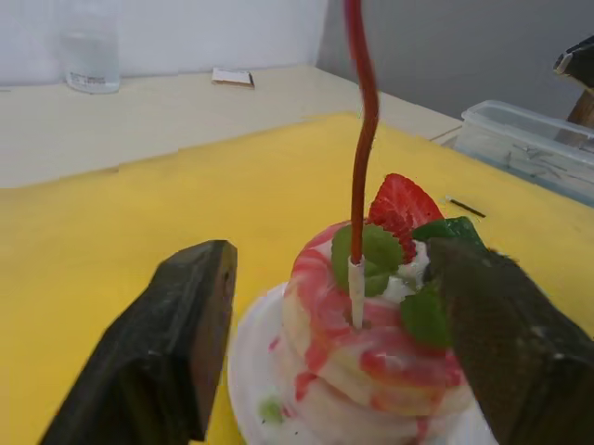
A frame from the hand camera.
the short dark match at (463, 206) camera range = 14.5 inches
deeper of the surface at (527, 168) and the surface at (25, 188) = the surface at (527, 168)
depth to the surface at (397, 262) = 4.7 inches
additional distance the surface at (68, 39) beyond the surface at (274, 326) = 11.6 inches
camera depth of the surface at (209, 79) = 25.5 inches
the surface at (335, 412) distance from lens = 5.3 inches
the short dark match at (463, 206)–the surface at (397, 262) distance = 11.1 inches
